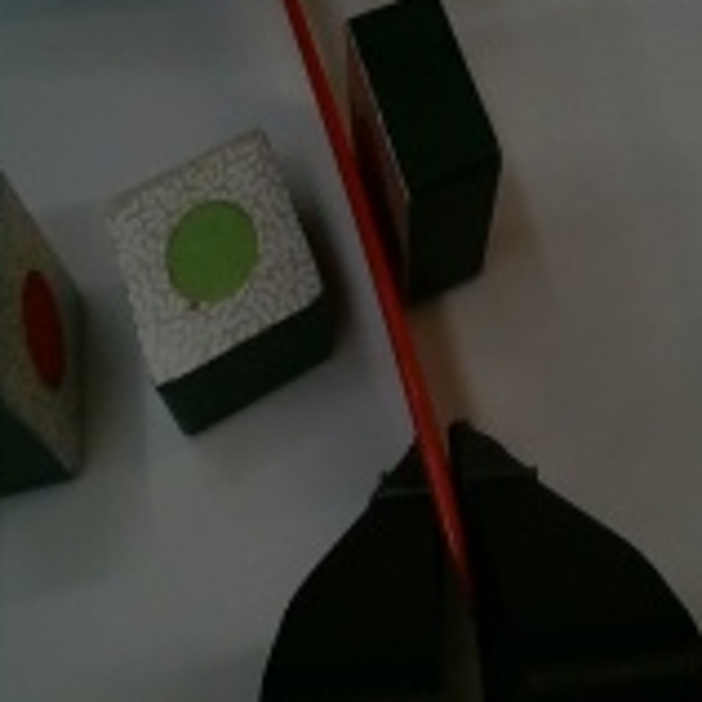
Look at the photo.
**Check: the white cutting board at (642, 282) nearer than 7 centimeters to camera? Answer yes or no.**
no

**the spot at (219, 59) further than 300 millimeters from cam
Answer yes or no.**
no

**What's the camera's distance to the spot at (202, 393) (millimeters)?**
It's about 128 millimeters away.

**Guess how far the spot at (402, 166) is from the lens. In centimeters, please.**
Somewhere near 11.5 centimeters.

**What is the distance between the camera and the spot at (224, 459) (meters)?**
0.137 meters from the camera.

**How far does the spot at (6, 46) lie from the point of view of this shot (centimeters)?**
I'd estimate 16.8 centimeters.

